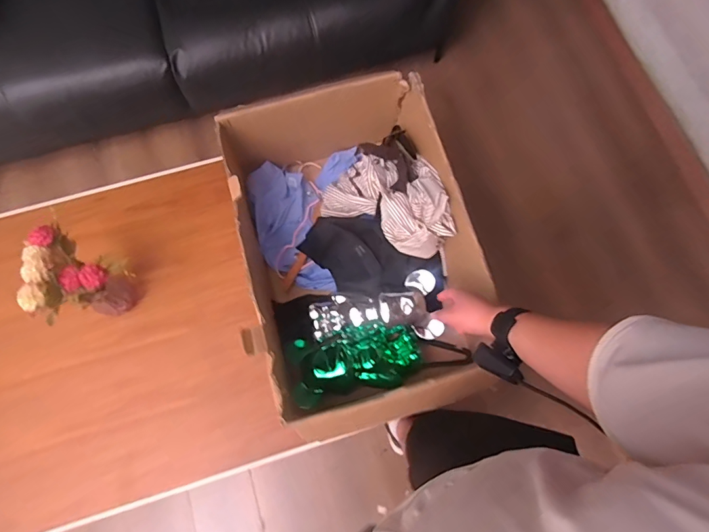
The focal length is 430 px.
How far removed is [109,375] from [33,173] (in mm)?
1099

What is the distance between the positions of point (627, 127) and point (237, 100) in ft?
5.137

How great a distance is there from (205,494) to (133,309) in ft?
2.244

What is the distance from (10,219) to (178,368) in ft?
1.831

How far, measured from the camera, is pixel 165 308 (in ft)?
3.297

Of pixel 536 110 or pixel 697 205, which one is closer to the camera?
pixel 697 205

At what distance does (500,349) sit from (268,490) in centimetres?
105.9

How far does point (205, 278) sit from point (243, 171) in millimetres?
274

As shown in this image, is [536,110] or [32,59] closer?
[32,59]

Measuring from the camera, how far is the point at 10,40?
53.42 inches

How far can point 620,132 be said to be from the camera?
171.2cm

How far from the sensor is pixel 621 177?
65.06 inches

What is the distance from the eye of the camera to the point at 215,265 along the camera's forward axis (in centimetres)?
103.7

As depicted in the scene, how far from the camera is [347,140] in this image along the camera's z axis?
3.460 feet

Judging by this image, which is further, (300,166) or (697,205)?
(697,205)

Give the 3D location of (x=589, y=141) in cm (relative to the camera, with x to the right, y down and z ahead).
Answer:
(95.9, -50.7, 173.5)

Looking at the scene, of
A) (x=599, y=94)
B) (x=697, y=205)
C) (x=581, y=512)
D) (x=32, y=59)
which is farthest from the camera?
(x=599, y=94)

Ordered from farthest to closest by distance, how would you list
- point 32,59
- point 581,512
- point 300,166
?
1. point 32,59
2. point 300,166
3. point 581,512

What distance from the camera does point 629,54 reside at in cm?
172.8

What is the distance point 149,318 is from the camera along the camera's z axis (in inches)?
39.29

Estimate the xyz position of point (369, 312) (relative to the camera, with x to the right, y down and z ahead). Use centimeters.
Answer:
(3.3, 9.9, 91.4)

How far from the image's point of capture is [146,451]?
3.068 ft

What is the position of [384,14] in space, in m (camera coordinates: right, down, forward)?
(0.108, -0.910, 1.539)
